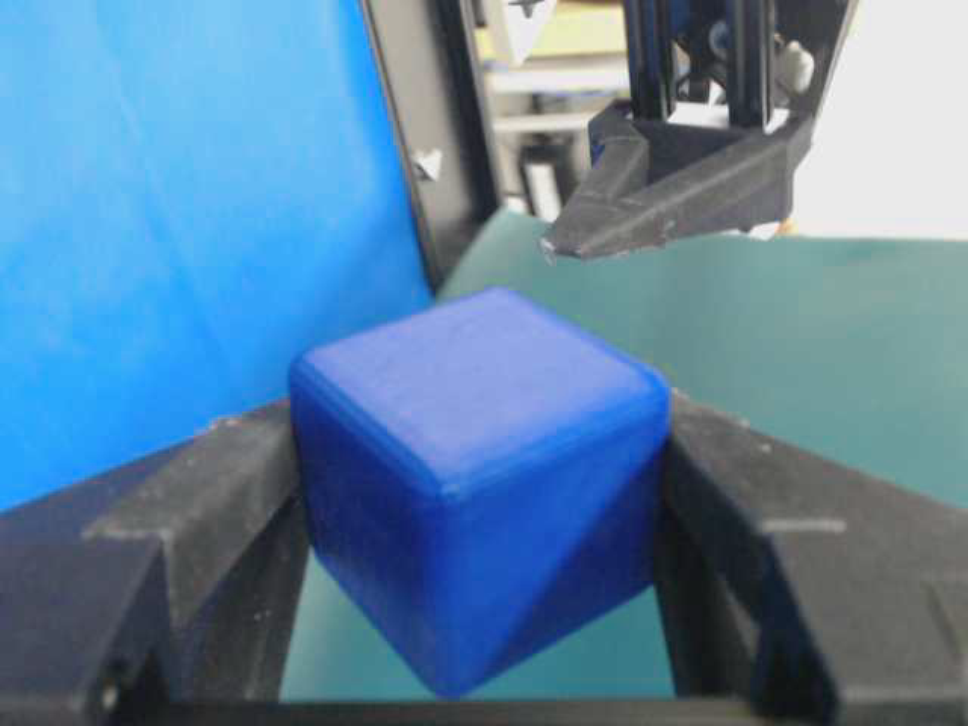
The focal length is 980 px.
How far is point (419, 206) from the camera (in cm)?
77.8
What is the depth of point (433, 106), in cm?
79.8
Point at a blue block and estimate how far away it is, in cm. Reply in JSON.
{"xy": [477, 501], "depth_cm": 11.1}
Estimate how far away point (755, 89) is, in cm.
29.4
